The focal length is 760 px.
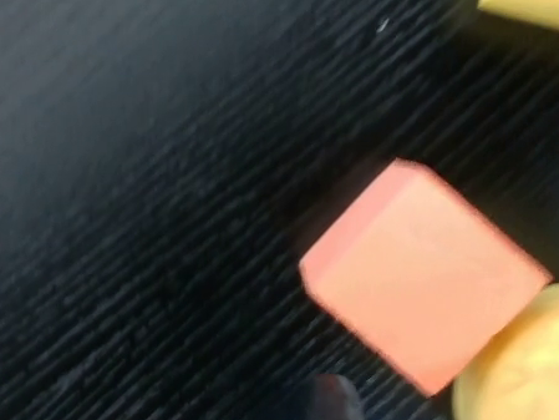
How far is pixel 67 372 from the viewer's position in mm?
206

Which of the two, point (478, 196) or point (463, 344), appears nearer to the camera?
point (463, 344)

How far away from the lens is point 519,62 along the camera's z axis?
20.6cm

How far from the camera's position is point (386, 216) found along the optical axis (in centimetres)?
15.8

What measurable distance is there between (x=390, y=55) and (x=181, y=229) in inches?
2.86

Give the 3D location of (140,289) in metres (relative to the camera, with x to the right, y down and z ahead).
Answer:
(-0.038, 0.022, 0.205)

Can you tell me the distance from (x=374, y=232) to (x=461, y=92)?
0.066 m

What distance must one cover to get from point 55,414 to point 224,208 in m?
0.074

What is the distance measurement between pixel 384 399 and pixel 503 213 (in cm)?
5.9

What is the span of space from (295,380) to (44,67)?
109 mm

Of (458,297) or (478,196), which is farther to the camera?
(478,196)

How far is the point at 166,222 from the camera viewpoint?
0.673 ft

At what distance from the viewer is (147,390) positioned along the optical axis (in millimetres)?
206

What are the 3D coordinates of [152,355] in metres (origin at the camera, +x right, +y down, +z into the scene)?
(-0.035, 0.040, 0.206)

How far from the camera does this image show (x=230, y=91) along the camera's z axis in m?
0.205

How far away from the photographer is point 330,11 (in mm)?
205

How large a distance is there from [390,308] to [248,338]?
0.059m

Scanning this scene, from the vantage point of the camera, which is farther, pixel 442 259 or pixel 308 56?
pixel 308 56

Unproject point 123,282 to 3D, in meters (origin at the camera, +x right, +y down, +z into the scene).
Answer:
(-0.043, 0.020, 0.205)

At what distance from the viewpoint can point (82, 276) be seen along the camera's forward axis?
0.673 ft

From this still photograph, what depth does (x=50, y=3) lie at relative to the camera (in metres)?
0.205
